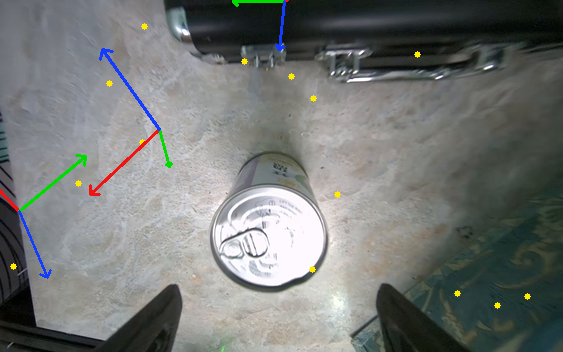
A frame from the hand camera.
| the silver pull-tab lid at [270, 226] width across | 0.072 meters |
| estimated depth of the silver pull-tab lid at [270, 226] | 0.122 meters |
